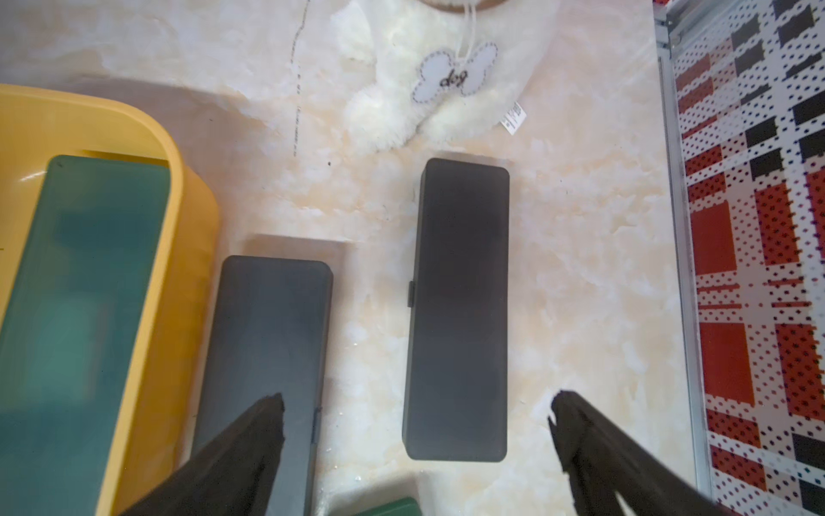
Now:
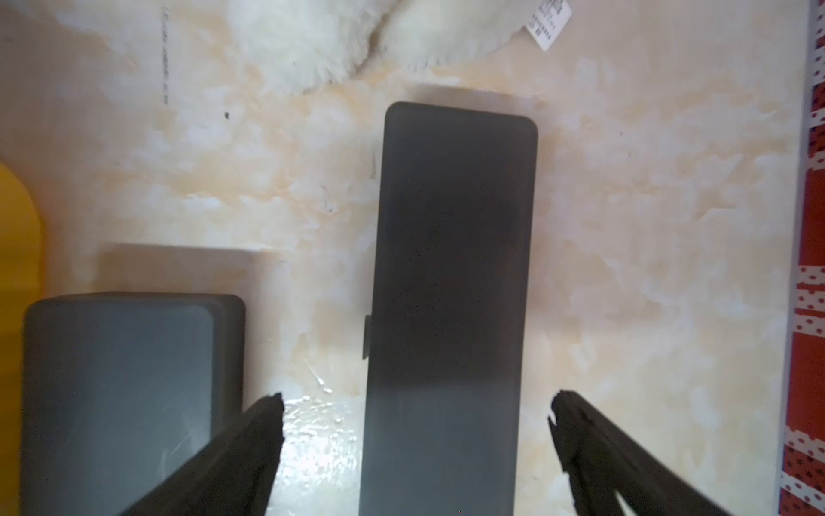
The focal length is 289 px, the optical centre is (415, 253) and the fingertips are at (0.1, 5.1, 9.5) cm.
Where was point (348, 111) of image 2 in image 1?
[399, 163]
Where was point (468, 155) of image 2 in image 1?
[471, 187]
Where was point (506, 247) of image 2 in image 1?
[494, 238]
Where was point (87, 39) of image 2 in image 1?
[254, 121]
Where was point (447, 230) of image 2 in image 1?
[460, 228]
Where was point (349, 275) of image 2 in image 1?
[398, 259]
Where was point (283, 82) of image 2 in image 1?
[367, 147]
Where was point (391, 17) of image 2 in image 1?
[429, 116]
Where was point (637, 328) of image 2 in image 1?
[581, 299]
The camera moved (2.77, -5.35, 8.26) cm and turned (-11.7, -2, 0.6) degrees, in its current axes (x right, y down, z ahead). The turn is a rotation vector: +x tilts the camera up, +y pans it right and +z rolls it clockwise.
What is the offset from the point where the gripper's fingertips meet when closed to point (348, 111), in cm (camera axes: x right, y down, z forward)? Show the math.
In image 1: (399, 163)
Lens distortion: small
Without the rotation = (399, 163) rotated by (11.7, 2, -0.6) degrees = (407, 93)
Disparity in x = 407 - 348 = 59 px
Pixels from centre = 407 - 415 = -8 px
Depth = (focal length * move right - pixels from centre * move ahead) / disparity = (289 * 2.77 - (-8) * 8.26) / 59 = (800.53 - (-66.08)) / 59 = 866.61 / 59 = 14.7 cm
Right of the camera ≈ -3.4 cm
Down from the camera ≈ -6.8 cm
Offset = (right, down, depth) - fingertips = (-3.4, -6.8, 14.7) - (0.1, 5.1, 9.5) = (-3.5, -11.9, 5.2) cm
Between the fingers? no
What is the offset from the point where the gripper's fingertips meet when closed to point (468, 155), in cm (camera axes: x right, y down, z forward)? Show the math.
In image 1: (471, 187)
Lens distortion: small
Without the rotation = (471, 187) rotated by (11.7, 2, -0.6) degrees = (485, 119)
Disparity in y = 119 - 155 = -36 px
Pixels from centre = 119 - 253 = -134 px
Depth = (focal length * move down - pixels from centre * move ahead) / disparity = (289 * (-5.35) - (-134) * 8.26) / (-36) = (-1546.15 - (-1106.84)) / (-36) = -439.31 / (-36) = 12.2 cm
Right of the camera ≈ 2.2 cm
Down from the camera ≈ -3.9 cm
Offset = (right, down, depth) - fingertips = (2.2, -3.9, 12.2) - (0.1, 5.1, 9.5) = (2.1, -9.0, 2.7) cm
Between the fingers? no
